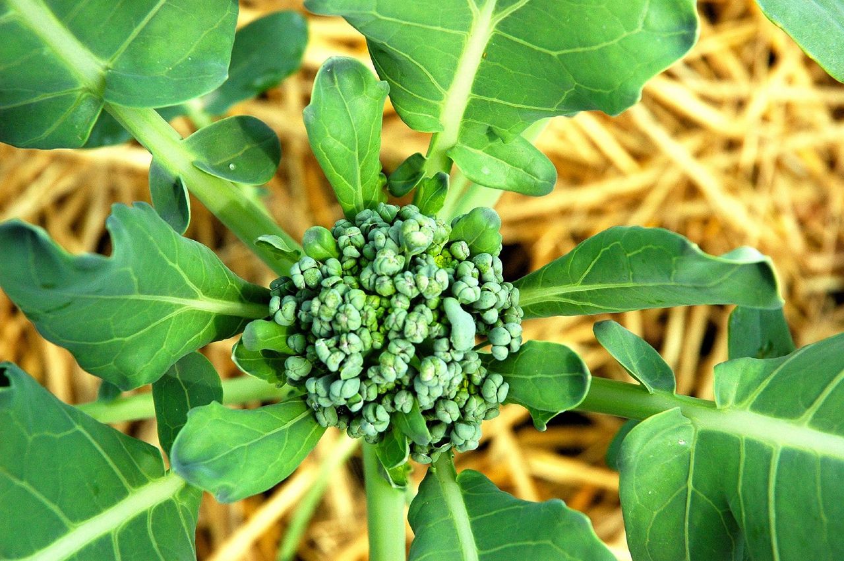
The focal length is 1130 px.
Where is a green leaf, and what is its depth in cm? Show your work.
Location: (645, 274)
Edges: (515, 282), (771, 272)
Span in the image = sqrt((771 - 515)**2 + (282 - 272)**2) = 256 px
Physical span ~ 6.2 cm
Distance from the camera = focal length * physical span / span in the image = 1130 * 6.2 / 256 = 27.4 cm
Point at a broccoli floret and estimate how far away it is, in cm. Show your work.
Location: (395, 328)
Edges: (304, 247), (497, 412)
Span in the image = sqrt((497 - 304)**2 + (412 - 247)**2) = 254 px
Physical span ~ 6.3 cm
Distance from the camera = focal length * physical span / span in the image = 1130 * 6.3 / 254 = 28.0 cm
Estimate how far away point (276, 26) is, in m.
0.409
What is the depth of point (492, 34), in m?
0.296
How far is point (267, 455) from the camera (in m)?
0.277
